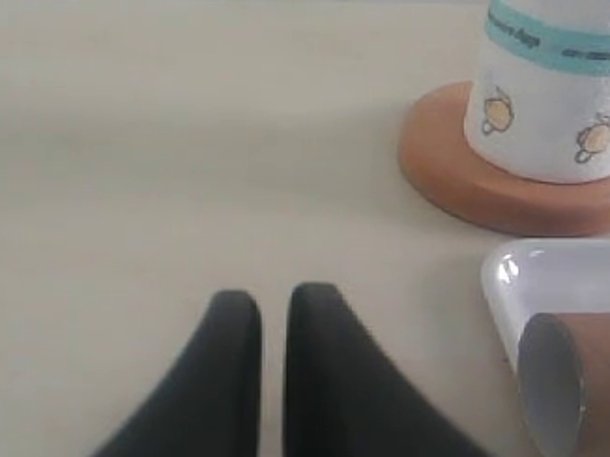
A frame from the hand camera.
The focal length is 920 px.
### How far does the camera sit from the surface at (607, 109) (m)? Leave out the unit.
0.427

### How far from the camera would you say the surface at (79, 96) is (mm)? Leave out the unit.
542

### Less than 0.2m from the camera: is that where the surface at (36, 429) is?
nope

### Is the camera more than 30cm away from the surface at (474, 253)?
yep

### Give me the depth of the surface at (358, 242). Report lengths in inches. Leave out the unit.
17.5

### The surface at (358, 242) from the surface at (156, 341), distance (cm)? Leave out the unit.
11.4

